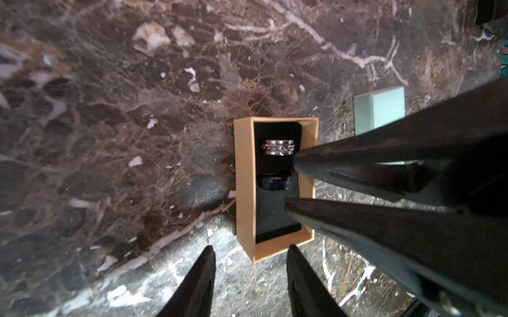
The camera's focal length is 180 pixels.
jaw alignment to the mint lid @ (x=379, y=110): right by 11.2 centimeters, up by 5.0 centimeters
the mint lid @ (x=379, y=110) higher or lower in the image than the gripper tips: higher
